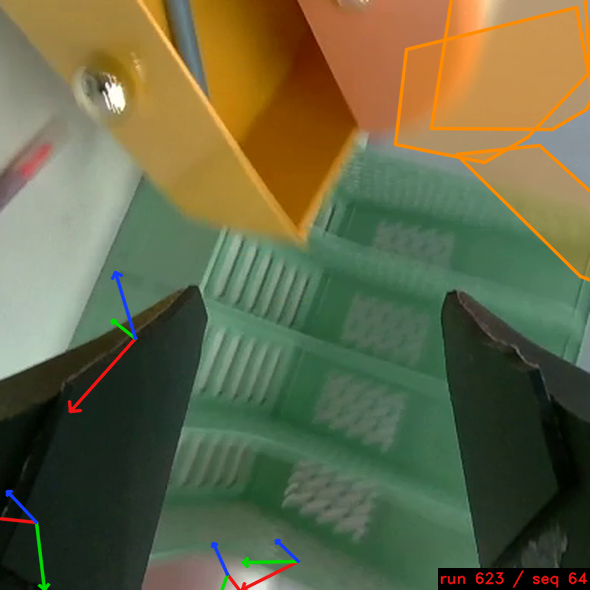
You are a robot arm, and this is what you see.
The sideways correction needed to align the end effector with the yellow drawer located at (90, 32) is 8.9 cm left.
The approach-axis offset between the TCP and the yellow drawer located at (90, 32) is 11.3 cm.
